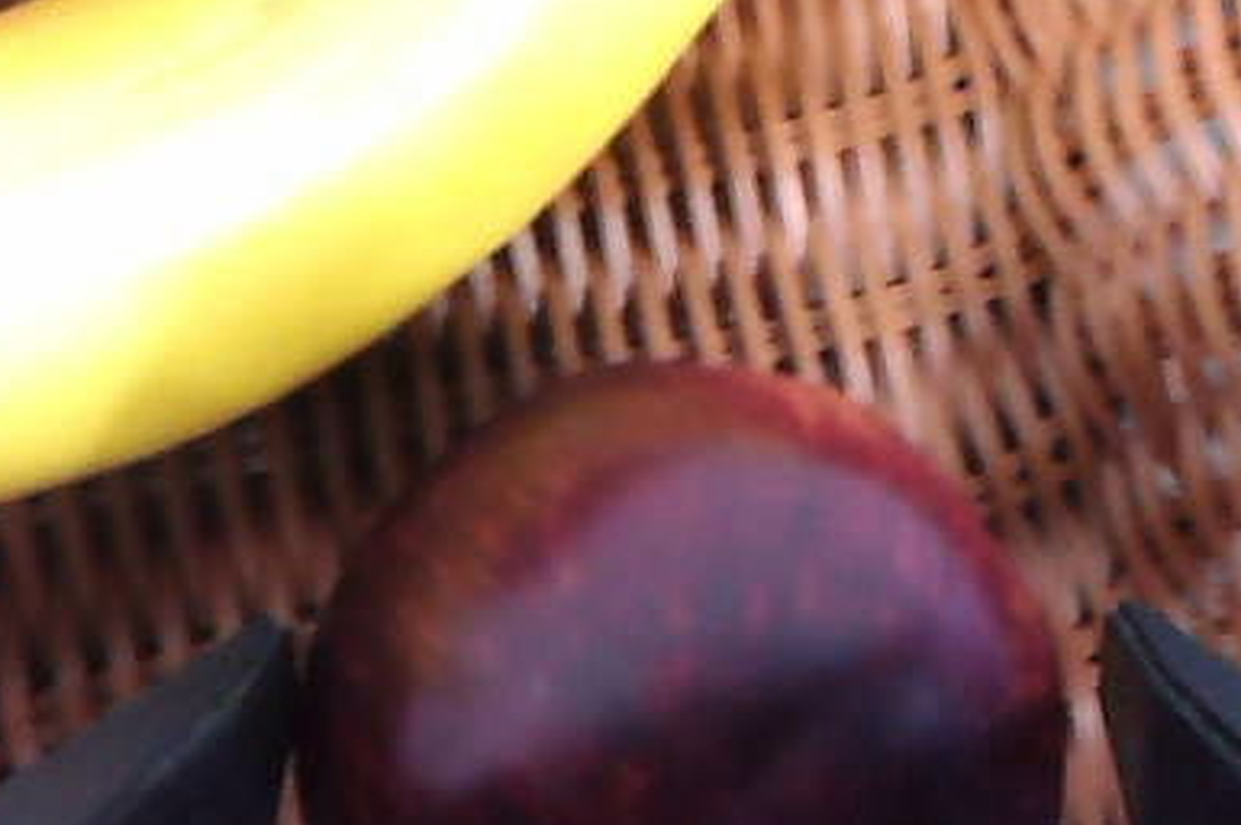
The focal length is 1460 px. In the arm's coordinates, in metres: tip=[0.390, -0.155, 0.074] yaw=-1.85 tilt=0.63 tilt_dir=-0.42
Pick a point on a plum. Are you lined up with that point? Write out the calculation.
Plum: at (681, 720)
Where the gripper would land if it went straight down: (716, 653)
Offset right in the image ~ -0.005 m
Offset up in the image ~ -0.005 m
Image right, in the arm's axes = (cos(yaw), sin(yaw)) = (cos(-1.85), sin(-1.85)) = (-0.276, -0.961)
Image up, in the arm's axes = (-sin(yaw), cos(yaw)) = (0.961, -0.276)
Move = offset right * image right + offset up * image up = -0.005 * (-0.276, -0.961) + (-0.005) * (0.961, -0.276) = (-0.003, 0.006) m
New position = tip + move = (0.390, -0.155) + (-0.003, 0.006) = (0.387, -0.149) m
Length of the move = sqrt((-0.003)**2 + 0.006**2) = 0.007 m
Lined up (within 0.02 m)? 0.007 < 0.02, so yes
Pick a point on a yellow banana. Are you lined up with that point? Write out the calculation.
Yellow banana: at (294, 75)
Where the gripper would land if it went straight down: (716, 653)
Offset right in the image ~ -0.036 m
Offset up in the image ~ 0.047 m
Image right, in the arm's axes = (cos(yaw), sin(yaw)) = (cos(-1.85), sin(-1.85)) = (-0.276, -0.961)
Image up, in the arm's axes = (-sin(yaw), cos(yaw)) = (0.961, -0.276)
Move = offset right * image right + offset up * image up = -0.036 * (-0.276, -0.961) + 0.047 * (0.961, -0.276) = (0.055, 0.022) m
New position = tip + move = (0.390, -0.155) + (0.055, 0.022) = (0.445, -0.133) m
Length of the move = sqrt(0.055**2 + 0.022**2) = 0.059 m
Lined up (within 0.02 m)? 0.059 >= 0.02, so no
